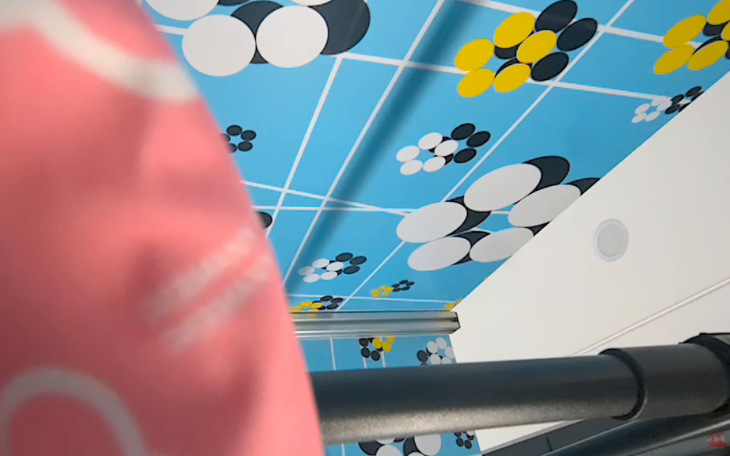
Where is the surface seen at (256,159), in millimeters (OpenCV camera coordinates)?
(-109, -63, 523)

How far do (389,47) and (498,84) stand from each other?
0.405ft

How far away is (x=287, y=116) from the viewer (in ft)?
1.59

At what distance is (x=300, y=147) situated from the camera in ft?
1.73

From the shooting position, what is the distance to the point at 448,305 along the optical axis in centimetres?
96.2

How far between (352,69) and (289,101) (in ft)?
0.20

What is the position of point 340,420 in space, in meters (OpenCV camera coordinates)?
(-0.008, 0.057, 0.163)

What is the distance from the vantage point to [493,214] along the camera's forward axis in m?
0.72

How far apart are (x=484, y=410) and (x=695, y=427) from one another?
0.15 meters

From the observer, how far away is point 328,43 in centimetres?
43.0

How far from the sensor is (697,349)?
234mm

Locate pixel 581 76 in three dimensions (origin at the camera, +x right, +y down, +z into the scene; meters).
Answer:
(0.194, -0.128, 0.533)

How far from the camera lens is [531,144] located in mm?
608

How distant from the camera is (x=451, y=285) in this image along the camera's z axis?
894 millimetres

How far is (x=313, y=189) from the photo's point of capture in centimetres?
58.7

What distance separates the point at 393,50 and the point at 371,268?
384 mm
